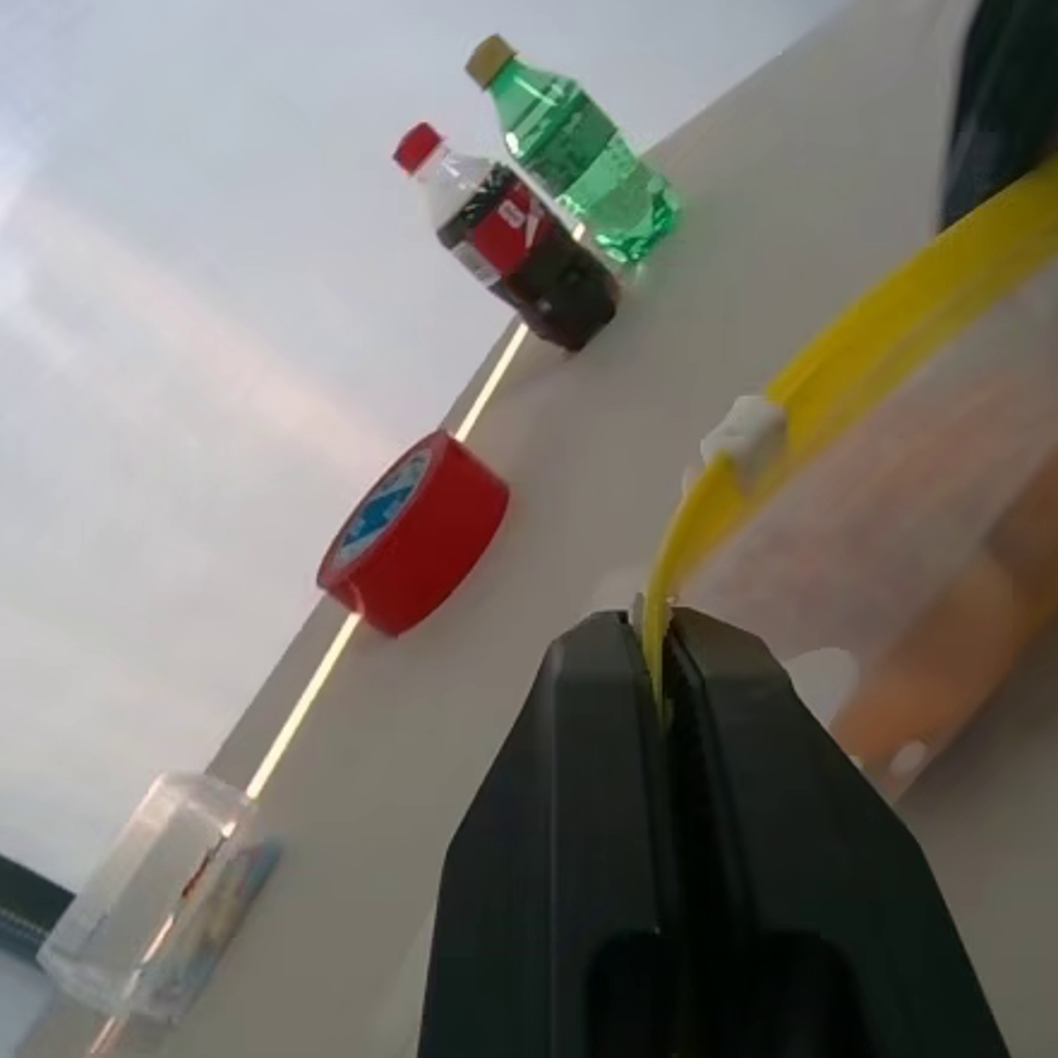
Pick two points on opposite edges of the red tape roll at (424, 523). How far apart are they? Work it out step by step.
Real size ~ 10.2 cm
Edge pixels: (358, 612), (474, 457)
Size in pixels = sqrt((474 - 358)**2 + (612 - 457)**2) = 194 px
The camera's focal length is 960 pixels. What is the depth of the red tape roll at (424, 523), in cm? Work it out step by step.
Depth = focal length * real size / size in pixels = 960 * 10.2 / 194 = 50.5 cm
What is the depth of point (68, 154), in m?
0.78
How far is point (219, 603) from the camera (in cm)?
84.6
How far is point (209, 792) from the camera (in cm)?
49.5
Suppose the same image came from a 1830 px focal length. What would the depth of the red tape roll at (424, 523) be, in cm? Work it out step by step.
Depth = focal length * real size / size in pixels = 1830 * 10.2 / 194 = 96.2 cm
